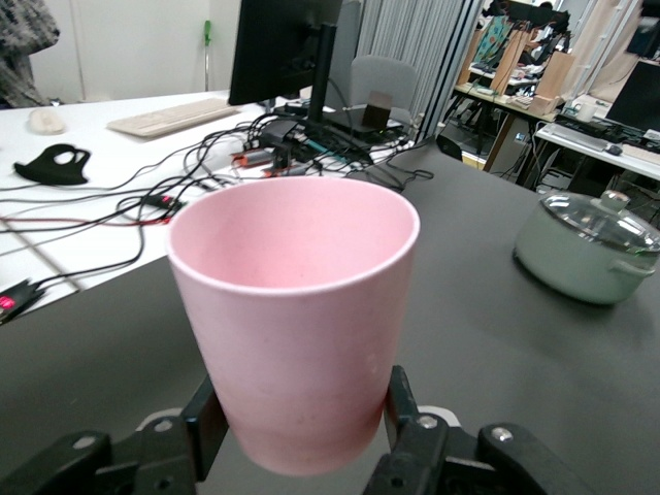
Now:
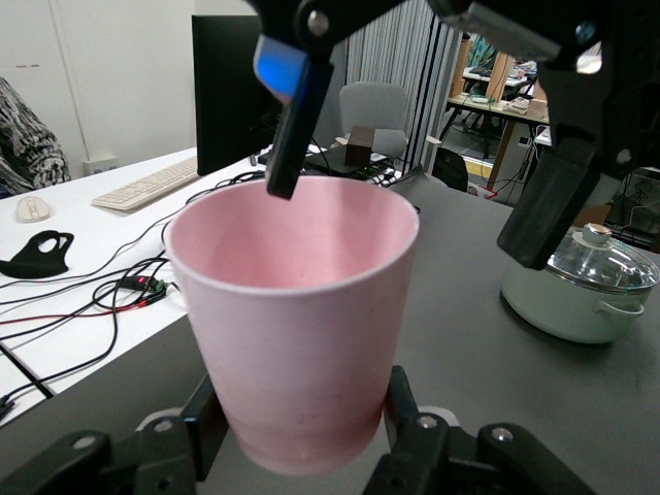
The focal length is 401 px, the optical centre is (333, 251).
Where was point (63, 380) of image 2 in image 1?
[91, 277]
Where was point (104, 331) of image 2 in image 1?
[130, 240]
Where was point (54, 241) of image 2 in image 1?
[70, 155]
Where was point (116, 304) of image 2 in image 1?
[140, 218]
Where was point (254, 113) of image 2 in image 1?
[287, 53]
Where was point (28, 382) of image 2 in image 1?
[57, 274]
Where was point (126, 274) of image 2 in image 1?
[149, 193]
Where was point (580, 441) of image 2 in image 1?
[589, 380]
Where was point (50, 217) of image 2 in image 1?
[63, 132]
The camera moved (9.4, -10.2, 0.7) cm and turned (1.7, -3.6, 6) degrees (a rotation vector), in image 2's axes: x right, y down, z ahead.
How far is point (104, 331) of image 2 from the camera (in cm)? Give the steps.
Same point in image 1: (130, 240)
Lens distortion: small
Without the rotation = (130, 240) rotated by (-1.7, 3.6, -6) degrees = (161, 271)
Parallax in y = 271 - 331 = -60 px
Pixels from centre = 271 - 251 = 20 px
Depth = (focal length * move down - pixels from centre * move ahead) / parallax = (401 * (-10.2) - 20 * 0.7) / (-60) = (-4090.2 - 14) / (-60) = -4104.2 / (-60) = 68.4 cm
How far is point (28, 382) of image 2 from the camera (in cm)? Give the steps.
Same point in image 1: (57, 274)
Lens distortion: small
Without the rotation = (57, 274) rotated by (-1.7, 3.6, -6) degrees = (96, 311)
Parallax in y = 311 - 382 = -71 px
Pixels from centre = 311 - 251 = 60 px
Depth = (focal length * move down - pixels from centre * move ahead) / parallax = (401 * (-10.2) - 60 * 0.7) / (-71) = (-4090.2 - 42) / (-71) = -4132.2 / (-71) = 58.2 cm
